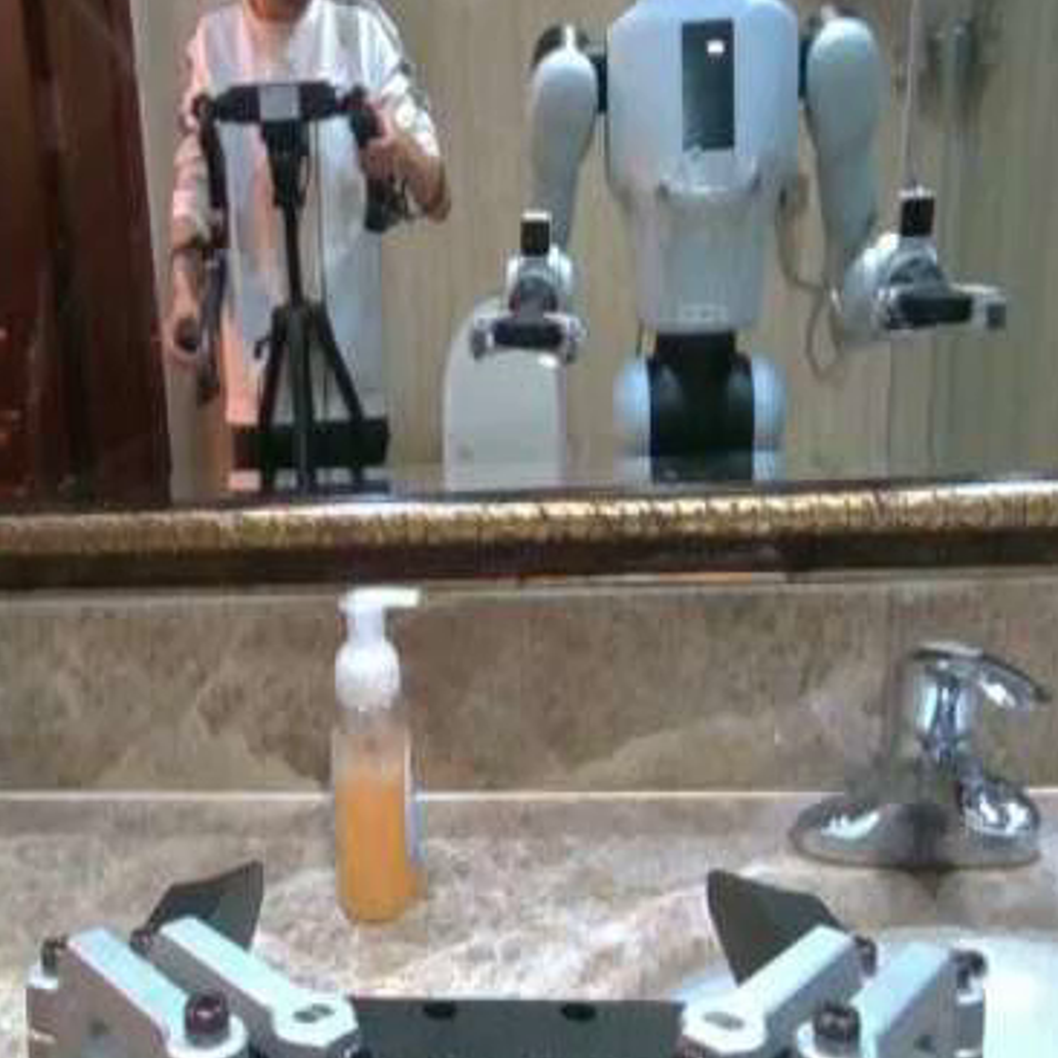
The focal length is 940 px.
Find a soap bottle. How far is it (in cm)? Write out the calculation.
Location: (374, 802)
Edges: (330, 755), (414, 754)
Apparent size = sqrt((414 - 330)**2 + (755 - 754)**2) = 84 px
Physical size ~ 5.1 cm
Depth = focal length * physical size / apparent size = 940 * 5.1 / 84 = 57.1 cm
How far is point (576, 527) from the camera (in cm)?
63.9
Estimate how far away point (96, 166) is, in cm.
185.8
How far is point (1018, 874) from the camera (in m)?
0.576
